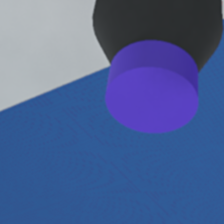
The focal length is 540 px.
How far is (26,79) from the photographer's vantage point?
14.04 inches

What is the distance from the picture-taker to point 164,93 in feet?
0.562

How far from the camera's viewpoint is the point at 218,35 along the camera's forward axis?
0.196 meters

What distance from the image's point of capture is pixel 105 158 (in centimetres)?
184.4

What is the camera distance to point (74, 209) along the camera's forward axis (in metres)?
2.078

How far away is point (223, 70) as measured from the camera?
1.504 meters

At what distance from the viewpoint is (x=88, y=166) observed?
1883 millimetres

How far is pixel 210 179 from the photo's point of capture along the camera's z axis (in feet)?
6.142

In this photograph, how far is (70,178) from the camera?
1.943m
